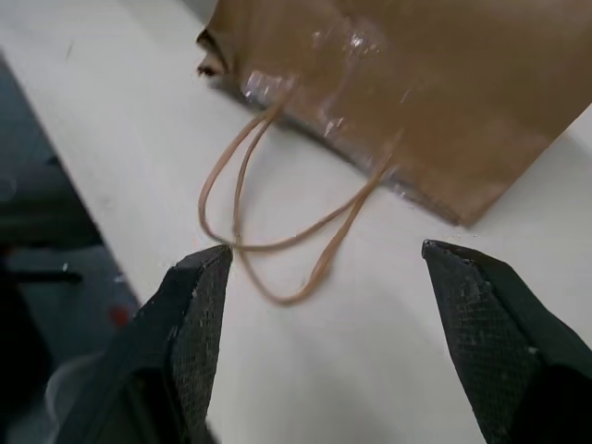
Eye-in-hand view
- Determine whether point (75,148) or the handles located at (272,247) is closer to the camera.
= handles located at (272,247)
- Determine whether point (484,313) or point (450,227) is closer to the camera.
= point (484,313)
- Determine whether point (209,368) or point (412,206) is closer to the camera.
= point (209,368)
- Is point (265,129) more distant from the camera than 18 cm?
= Yes.
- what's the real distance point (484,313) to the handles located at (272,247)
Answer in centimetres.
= 14.6
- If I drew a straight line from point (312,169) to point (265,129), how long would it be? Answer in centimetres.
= 4.1
